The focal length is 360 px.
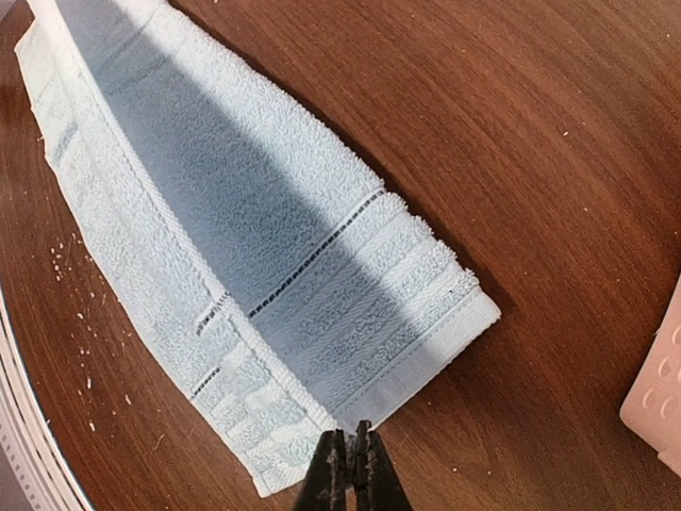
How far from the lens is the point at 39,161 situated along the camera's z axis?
0.229 meters

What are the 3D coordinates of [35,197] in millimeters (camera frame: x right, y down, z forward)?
(-264, -48, 225)

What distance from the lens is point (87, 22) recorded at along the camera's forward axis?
22.3 cm

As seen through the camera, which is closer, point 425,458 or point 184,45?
point 425,458

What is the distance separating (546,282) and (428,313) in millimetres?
55

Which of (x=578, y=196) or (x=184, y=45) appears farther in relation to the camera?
(x=184, y=45)

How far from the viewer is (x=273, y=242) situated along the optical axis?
0.167 meters

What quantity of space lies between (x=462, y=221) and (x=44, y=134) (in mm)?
339

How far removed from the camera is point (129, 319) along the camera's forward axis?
0.615ft

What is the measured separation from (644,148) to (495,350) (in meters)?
0.130

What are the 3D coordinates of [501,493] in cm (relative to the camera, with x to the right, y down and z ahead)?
(7.5, 11.5, 13.6)

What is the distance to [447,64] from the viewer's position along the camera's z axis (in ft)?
0.526

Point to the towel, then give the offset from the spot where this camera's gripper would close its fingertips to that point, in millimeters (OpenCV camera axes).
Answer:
(319,298), offset (-13, -34, 67)

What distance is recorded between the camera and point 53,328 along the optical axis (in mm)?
206

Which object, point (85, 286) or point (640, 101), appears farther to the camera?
point (85, 286)

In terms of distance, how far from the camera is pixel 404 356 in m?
0.150

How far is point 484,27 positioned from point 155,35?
0.220 metres

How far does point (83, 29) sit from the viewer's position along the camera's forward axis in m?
0.221
